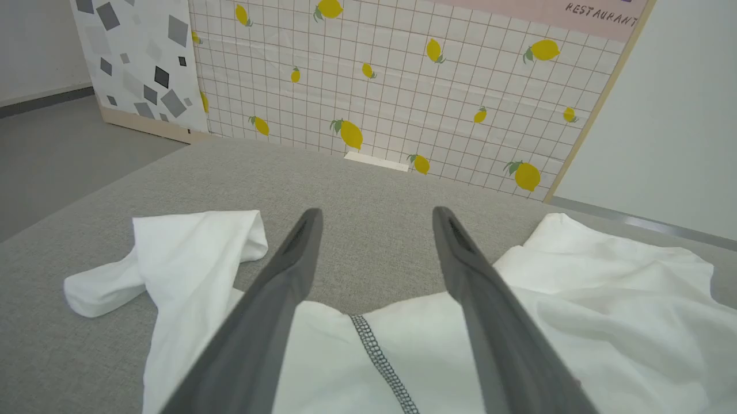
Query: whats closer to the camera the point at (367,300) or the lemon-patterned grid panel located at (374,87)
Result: the point at (367,300)
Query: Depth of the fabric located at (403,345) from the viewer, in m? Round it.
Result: Depth: 0.16m.
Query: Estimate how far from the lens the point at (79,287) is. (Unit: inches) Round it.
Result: It's about 8in away.
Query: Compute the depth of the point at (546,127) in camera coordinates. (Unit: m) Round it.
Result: 0.80m or so.
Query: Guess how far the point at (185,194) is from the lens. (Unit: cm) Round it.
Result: It's about 33cm away.
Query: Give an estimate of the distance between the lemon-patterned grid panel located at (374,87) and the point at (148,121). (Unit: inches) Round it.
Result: Straight line: 38in.
